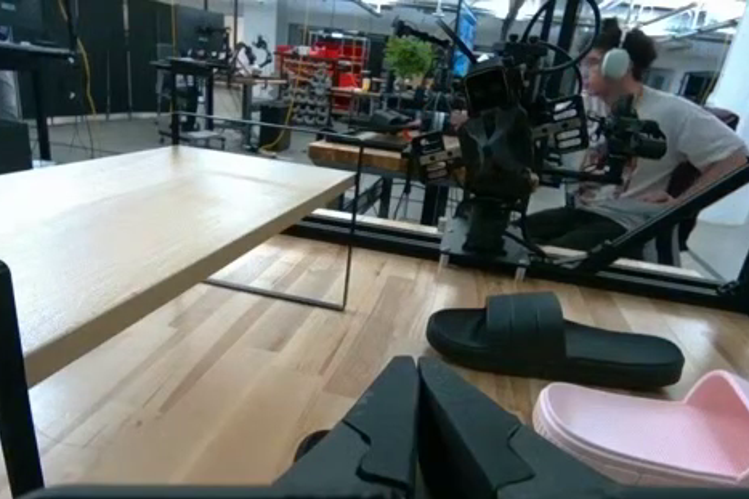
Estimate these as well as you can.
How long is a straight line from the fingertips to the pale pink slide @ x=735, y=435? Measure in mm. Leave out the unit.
360
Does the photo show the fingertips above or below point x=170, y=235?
Below
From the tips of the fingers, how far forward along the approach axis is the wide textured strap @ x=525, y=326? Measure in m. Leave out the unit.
0.342
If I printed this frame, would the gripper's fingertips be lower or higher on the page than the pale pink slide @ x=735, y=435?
Higher
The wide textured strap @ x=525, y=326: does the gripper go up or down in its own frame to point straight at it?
down
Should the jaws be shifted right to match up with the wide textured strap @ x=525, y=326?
Yes
